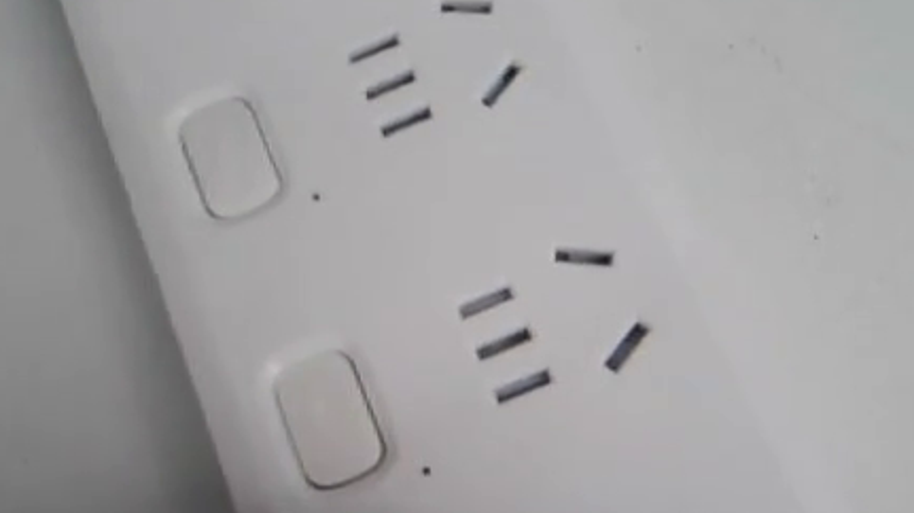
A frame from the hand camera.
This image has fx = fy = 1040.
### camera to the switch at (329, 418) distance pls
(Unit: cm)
12.7 cm

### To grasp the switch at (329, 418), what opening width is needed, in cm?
1.1 cm

